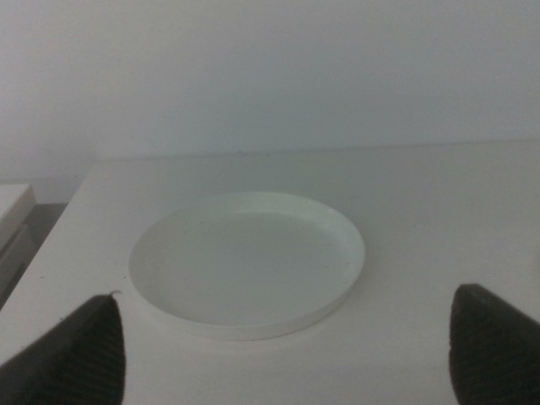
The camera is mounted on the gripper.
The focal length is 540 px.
How far away along the pointing direction is the white bowl seen at (x=247, y=263) from the gripper fingertips?
A. 19 in B. 34 in C. 11 in
C. 11 in
